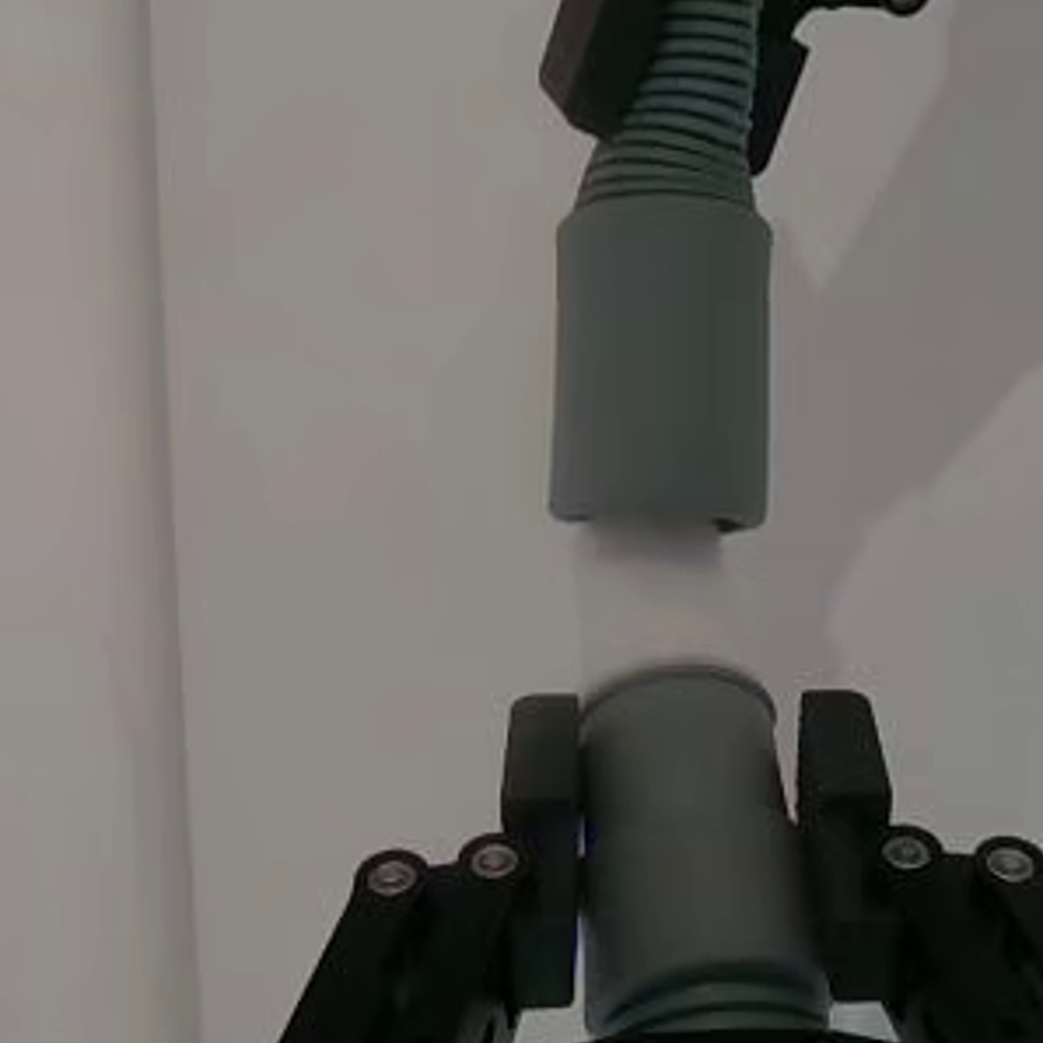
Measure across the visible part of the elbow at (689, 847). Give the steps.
True span ≈ 2.4 cm
Opposite edges: (585, 853), (791, 843)
Span in the image = sqrt((791 - 585)^2 + (853 - 843)^2) = 206 px
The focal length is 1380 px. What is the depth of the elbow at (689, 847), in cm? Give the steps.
Distance = focal length * true span / span in the image = 1380 * 2.4 / 206 = 16.1 cm
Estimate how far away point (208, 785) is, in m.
0.35
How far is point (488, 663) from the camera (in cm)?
30.5
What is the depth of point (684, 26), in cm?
17.0
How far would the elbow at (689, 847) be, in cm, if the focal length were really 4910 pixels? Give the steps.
Distance = focal length * true span / span in the image = 4910 * 2.4 / 206 = 57.2 cm
